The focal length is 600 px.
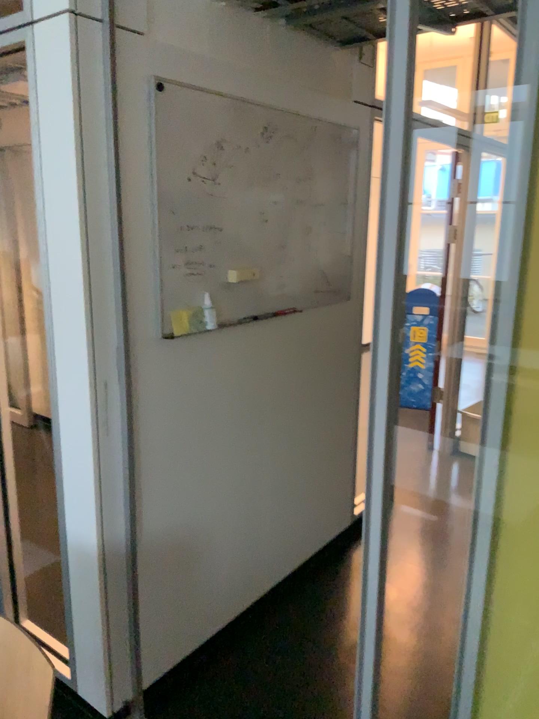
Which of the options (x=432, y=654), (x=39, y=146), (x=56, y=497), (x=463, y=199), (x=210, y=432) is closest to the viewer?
(x=39, y=146)

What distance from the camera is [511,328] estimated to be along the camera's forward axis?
1023 millimetres

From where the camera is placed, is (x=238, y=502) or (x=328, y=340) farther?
(x=328, y=340)

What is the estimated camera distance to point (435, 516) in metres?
3.42

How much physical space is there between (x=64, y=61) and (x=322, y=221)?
1.26 metres

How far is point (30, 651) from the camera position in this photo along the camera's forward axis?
1.21m

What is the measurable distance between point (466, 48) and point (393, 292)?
3.49 m

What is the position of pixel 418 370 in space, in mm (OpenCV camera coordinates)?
(1149, 147, 4598)

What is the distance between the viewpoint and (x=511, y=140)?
97 cm

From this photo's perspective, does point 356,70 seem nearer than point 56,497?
No

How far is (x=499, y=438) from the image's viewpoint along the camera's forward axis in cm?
108

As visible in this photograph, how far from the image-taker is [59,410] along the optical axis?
1.82 m

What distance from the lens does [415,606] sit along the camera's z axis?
8.55 ft

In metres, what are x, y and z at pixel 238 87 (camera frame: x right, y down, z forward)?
(-0.10, -0.89, 2.01)

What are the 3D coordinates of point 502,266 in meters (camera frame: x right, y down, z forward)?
(0.40, -0.14, 1.01)

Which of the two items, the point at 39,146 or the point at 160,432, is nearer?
the point at 39,146

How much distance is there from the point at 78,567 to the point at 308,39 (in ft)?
6.81

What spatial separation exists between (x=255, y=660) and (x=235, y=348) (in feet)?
3.89

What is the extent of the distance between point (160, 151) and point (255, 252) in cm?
55

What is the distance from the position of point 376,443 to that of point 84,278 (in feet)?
3.21

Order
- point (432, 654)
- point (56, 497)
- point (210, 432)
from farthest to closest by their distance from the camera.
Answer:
point (432, 654) > point (210, 432) > point (56, 497)

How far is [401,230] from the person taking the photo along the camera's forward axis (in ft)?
3.51

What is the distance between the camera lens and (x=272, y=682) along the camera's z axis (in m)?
2.17
